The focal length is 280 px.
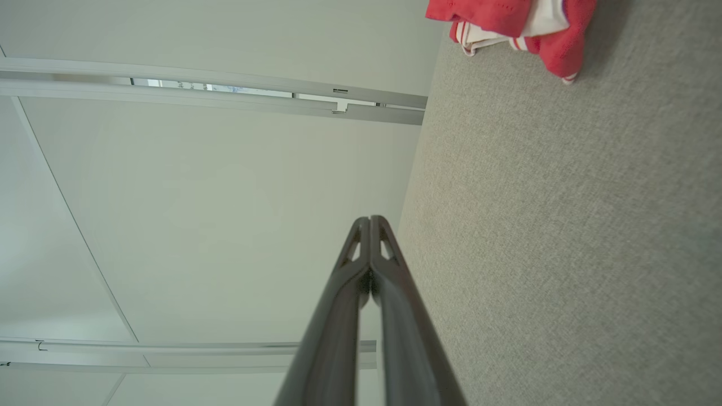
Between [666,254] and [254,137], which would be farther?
[254,137]

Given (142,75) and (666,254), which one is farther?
(142,75)

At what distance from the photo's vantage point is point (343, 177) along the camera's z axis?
2.637 feet

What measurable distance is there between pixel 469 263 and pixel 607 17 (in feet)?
0.63

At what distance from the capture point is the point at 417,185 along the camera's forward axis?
16.13 inches

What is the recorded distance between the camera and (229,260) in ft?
3.10

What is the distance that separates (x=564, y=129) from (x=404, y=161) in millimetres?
633

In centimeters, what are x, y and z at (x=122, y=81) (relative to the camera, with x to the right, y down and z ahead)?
(-55.2, -27.6, 63.1)

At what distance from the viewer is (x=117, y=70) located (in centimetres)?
61.2

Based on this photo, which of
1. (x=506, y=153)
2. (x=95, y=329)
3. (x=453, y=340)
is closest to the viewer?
(x=506, y=153)

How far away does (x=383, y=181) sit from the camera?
32.25 inches

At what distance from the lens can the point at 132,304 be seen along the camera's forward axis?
3.425ft

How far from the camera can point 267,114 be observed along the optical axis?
0.70m

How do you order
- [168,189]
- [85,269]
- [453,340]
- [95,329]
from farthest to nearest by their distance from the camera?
[95,329], [85,269], [168,189], [453,340]

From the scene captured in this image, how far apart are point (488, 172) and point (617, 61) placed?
11.0 centimetres

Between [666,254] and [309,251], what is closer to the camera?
[666,254]

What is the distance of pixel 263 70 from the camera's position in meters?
0.65

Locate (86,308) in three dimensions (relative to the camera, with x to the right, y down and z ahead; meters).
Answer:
(-1.070, 0.424, 1.045)

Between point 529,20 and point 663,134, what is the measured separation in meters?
0.08

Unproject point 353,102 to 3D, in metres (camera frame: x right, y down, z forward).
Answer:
(-0.014, -0.245, 0.699)

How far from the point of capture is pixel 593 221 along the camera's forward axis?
0.14 m

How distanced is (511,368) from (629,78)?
0.19 m

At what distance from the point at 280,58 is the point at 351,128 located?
229 mm
